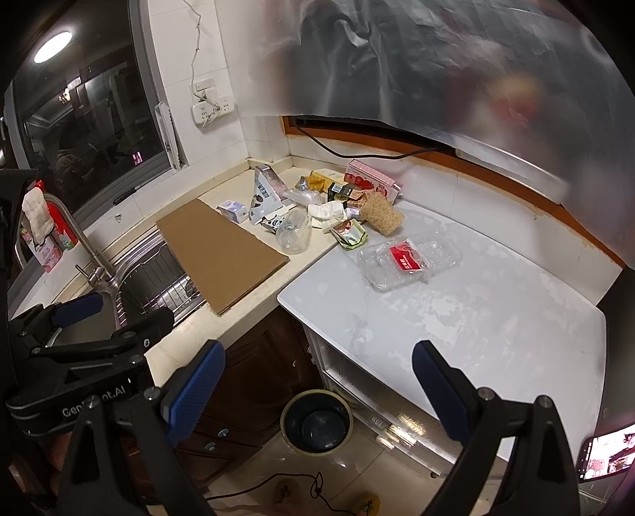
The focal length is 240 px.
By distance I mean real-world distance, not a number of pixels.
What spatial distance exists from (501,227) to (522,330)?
0.748 ft

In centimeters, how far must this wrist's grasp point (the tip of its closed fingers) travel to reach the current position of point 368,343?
21.5

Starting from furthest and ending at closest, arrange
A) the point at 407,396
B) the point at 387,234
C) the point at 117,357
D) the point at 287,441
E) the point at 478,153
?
the point at 287,441 > the point at 387,234 > the point at 478,153 > the point at 407,396 > the point at 117,357

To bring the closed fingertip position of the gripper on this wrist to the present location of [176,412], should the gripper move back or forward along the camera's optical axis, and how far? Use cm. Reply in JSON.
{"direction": "back", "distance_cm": 6.6}

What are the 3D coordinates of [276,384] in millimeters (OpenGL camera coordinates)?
(-116, -314, -624)

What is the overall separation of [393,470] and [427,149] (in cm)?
107.4

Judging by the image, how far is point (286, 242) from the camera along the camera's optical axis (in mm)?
467

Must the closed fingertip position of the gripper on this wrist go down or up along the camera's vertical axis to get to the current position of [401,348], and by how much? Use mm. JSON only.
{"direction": "down", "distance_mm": 68}

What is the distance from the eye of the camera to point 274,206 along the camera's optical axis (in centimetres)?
56.1

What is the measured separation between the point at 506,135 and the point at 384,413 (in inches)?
24.65

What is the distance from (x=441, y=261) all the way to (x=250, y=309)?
347 mm

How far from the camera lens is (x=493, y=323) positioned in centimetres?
30.6

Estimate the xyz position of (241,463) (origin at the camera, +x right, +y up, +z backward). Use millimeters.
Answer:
(-322, -802, -752)

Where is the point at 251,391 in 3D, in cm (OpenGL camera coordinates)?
(-16.8, -29.9, -54.2)

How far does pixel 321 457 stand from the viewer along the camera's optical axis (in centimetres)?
77.2

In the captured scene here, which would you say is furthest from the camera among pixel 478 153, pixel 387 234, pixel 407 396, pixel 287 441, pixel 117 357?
pixel 287 441

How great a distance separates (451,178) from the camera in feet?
1.41

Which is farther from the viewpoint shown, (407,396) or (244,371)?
(244,371)

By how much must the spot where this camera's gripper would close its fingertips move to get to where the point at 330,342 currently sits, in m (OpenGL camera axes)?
(0.017, -0.062, -0.203)

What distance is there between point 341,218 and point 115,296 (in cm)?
60.1

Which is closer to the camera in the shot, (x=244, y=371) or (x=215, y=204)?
(x=244, y=371)

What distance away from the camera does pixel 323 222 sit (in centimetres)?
49.6

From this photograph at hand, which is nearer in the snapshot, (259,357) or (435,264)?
(435,264)

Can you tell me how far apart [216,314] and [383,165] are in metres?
0.49

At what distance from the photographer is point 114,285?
501mm

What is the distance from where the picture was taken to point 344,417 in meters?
0.79

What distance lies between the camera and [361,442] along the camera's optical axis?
0.80 meters
